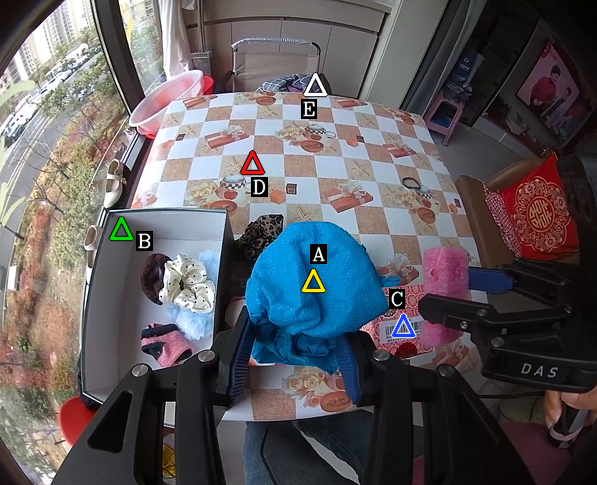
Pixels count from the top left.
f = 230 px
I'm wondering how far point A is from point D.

15.9 inches

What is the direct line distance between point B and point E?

34.4 inches

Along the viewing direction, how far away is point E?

29.5 inches

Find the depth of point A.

3.6 inches

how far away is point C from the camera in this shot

7.9 inches

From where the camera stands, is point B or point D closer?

Point B

